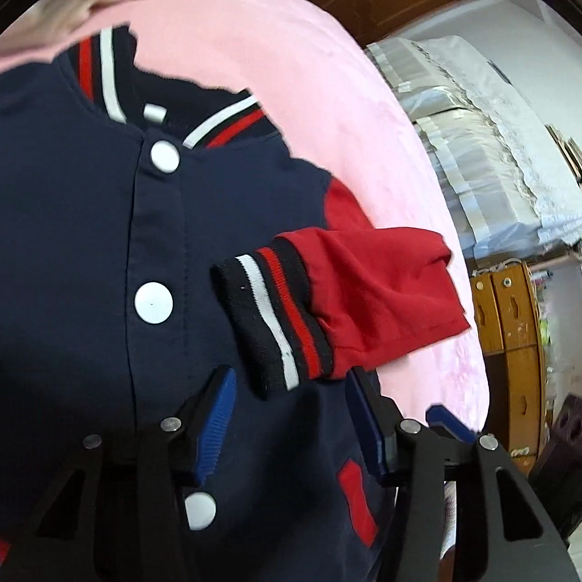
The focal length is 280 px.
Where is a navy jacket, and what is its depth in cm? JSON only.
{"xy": [110, 209], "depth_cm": 8.5}
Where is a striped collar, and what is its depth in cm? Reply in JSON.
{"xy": [204, 118], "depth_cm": 13.2}
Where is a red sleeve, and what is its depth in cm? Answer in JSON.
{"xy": [319, 304], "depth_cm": 14.2}
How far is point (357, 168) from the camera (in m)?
0.26
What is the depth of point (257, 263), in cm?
12.9
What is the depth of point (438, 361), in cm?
28.6
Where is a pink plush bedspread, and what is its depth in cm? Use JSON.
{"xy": [339, 118], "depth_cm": 27.5}
